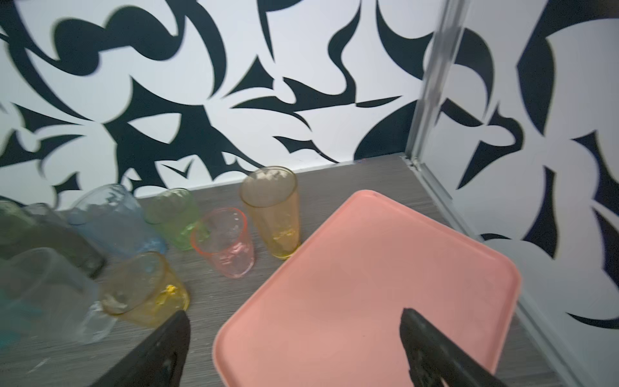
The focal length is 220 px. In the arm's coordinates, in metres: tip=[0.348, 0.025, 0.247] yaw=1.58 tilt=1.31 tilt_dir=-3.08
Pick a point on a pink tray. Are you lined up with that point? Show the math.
Pink tray: pixel (314, 329)
Spot straight below the gripper: below the picture
Gap right in the picture ~ -0.015 m
Gap up in the picture ~ 0.069 m
Picture right, in the arm's axes = (cos(yaw), sin(yaw)) = (cos(1.58), sin(1.58)) = (-0.009, 1.000)
Picture up, in the arm's axes = (-sin(yaw), cos(yaw)) = (-1.000, -0.009)
Move = gap right * picture right + gap up * picture up = -0.015 * (-0.009, 1.000) + 0.069 * (-1.000, -0.009) = (-0.069, -0.016) m
Goal = tip + move = (0.348, 0.025) + (-0.069, -0.016) = (0.279, 0.009) m
Length of the move = sqrt((-0.069)**2 + (-0.016)**2) = 0.071 m
Lined up (within 0.02 m)? 0.071 >= 0.02, so no
